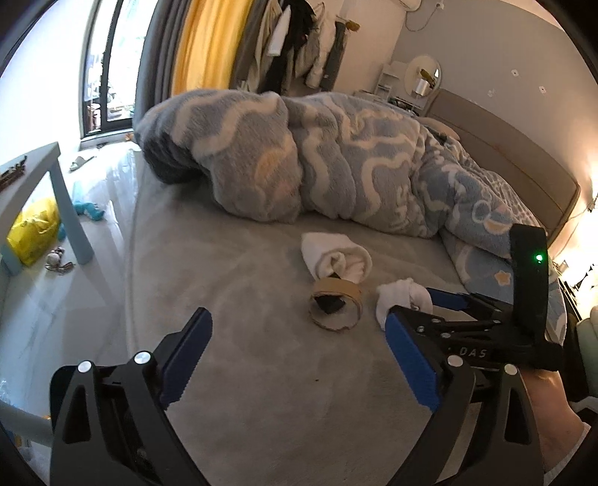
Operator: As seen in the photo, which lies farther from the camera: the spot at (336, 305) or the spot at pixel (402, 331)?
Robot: the spot at (336, 305)
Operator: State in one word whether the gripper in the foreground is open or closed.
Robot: Open
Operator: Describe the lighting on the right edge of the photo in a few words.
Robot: Warm, bright lamp glow
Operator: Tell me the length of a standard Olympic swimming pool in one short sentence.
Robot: A standard Olympic swimming pool is 50 metres long.
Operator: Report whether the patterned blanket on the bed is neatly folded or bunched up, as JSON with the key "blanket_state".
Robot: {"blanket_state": "bunched up"}
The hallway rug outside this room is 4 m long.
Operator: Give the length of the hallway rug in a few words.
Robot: 4 m long
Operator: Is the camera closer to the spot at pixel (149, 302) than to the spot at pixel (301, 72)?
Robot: yes
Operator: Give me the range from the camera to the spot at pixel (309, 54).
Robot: 1372mm
